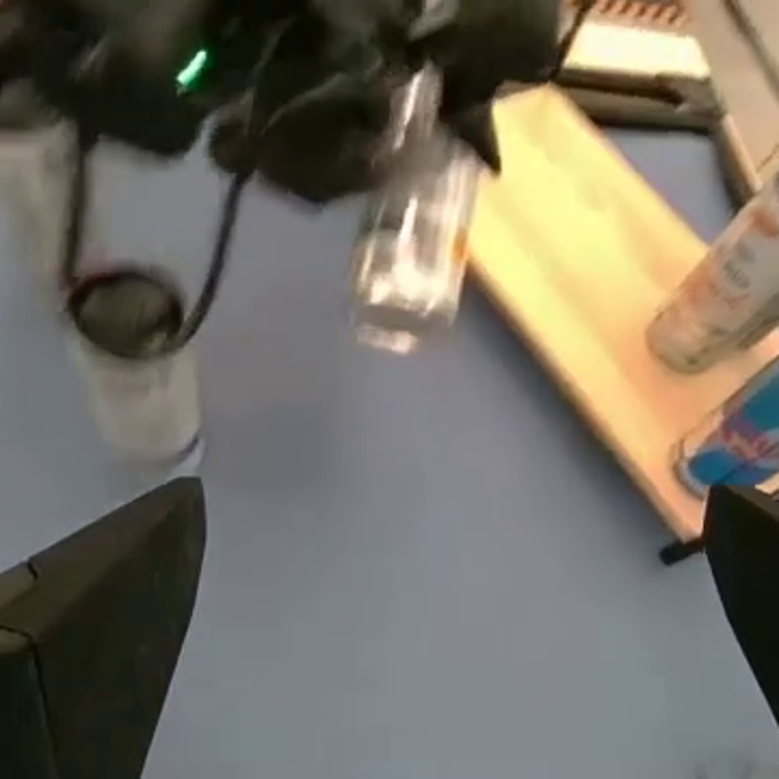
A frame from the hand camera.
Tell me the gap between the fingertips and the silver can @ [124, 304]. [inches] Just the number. 10.5
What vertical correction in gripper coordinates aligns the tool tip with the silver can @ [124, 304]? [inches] down: 0.8
